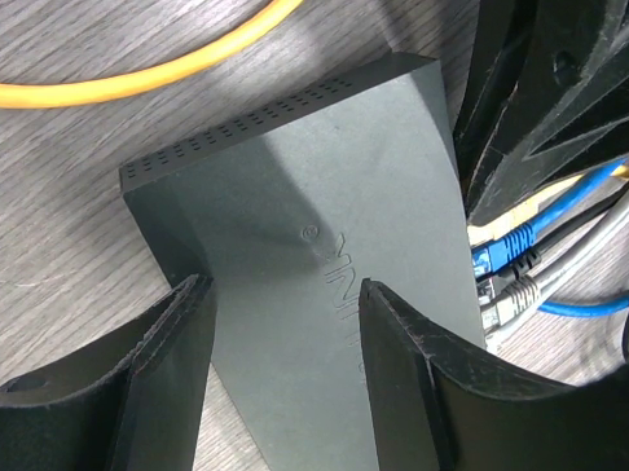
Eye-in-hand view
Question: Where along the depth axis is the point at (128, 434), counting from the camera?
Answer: 7.2 centimeters

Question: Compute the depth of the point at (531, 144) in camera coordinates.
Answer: 14.4 centimeters

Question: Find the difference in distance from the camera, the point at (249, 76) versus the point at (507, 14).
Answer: 2.7 centimeters

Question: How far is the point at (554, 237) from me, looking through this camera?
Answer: 21.6 centimeters

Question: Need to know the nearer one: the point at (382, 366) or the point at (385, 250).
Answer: the point at (382, 366)

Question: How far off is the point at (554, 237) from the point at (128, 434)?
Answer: 19.4 centimeters

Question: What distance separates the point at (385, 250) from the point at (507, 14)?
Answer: 7.8 centimeters

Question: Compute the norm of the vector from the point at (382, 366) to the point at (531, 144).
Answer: 7.8 centimeters

